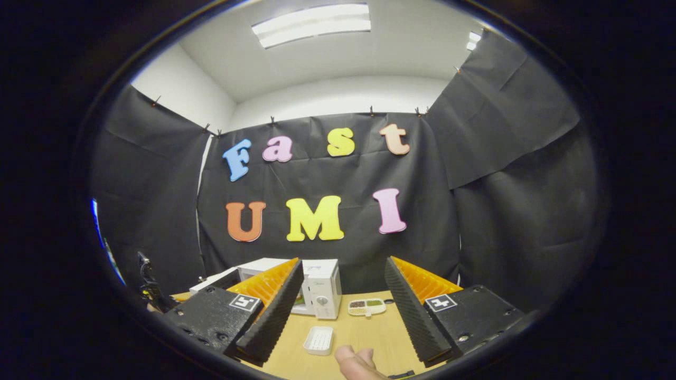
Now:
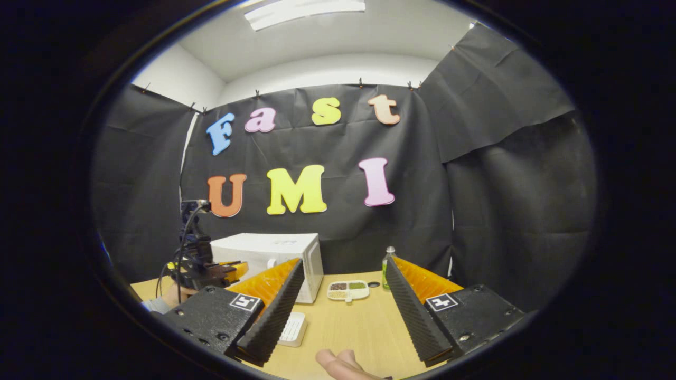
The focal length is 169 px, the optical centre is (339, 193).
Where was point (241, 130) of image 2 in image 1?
[258, 158]
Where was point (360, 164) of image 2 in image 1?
[374, 195]
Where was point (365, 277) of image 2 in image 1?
[381, 296]
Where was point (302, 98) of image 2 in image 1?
[317, 127]
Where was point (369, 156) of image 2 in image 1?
[382, 187]
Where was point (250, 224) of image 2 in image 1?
[270, 249]
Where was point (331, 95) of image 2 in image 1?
[344, 125]
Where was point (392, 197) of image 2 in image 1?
[404, 225]
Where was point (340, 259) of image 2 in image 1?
[357, 280]
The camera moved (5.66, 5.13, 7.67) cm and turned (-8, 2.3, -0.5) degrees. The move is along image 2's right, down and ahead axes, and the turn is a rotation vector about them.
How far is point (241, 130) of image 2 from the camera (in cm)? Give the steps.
Match in image 1: (258, 158)
Lens distortion: too large to triangulate
Estimated depth ≈ 93.2 cm
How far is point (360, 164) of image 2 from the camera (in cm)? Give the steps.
Match in image 1: (374, 195)
Lens distortion: small
With the camera's turn undone = (374, 195) rotated by (8, -2.3, 0.5) degrees = (367, 172)
Shift in y = 172 − 164 = 8 px, too small to triangulate
Estimated depth ≈ 91.0 cm
